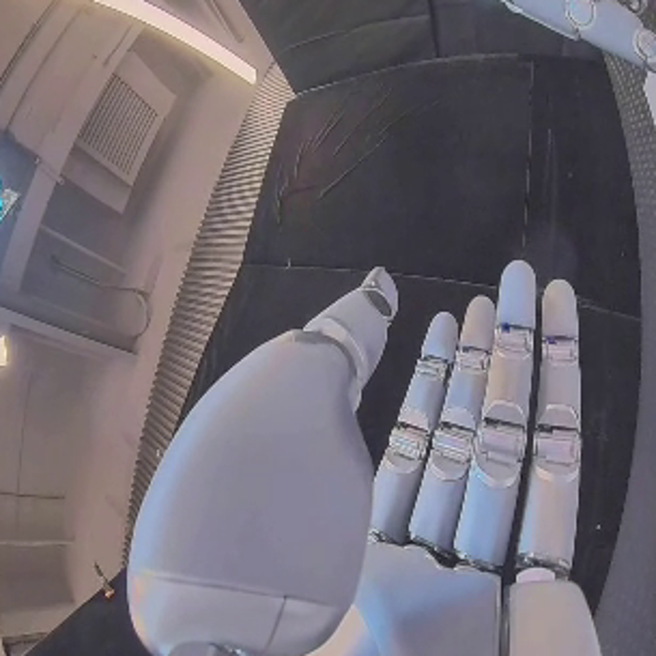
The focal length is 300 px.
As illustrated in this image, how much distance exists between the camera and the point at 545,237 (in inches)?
22.80

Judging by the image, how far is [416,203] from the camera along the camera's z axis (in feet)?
2.566

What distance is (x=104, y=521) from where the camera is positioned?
125.3 centimetres

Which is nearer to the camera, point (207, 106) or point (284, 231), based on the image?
point (284, 231)

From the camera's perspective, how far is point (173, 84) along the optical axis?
5.753 ft

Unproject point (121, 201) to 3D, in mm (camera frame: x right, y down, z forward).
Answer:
(-1316, -683, 1575)

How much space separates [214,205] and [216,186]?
0.104 m

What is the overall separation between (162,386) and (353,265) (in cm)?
108.8

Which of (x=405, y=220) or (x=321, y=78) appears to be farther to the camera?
(x=321, y=78)

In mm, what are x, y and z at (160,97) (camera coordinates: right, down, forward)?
(-1189, -1337, 1691)

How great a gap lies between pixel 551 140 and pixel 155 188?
2066mm

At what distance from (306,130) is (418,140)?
50.2 cm

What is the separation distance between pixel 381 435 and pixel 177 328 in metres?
1.124

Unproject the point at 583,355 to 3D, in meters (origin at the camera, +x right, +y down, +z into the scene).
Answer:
(0.544, 0.030, 0.476)

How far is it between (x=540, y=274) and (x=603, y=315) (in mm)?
165

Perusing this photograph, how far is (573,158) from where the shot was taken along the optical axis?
0.577m

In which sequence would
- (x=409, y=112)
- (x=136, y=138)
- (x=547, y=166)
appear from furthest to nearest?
(x=136, y=138) → (x=409, y=112) → (x=547, y=166)

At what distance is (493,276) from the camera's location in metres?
0.624

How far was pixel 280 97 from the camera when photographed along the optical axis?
1335mm

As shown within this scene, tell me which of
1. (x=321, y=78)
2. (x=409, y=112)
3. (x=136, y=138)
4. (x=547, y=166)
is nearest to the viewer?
(x=547, y=166)

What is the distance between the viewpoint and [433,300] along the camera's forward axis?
68.5 centimetres

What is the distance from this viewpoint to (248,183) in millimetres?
1266

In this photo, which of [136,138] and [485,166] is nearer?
[485,166]
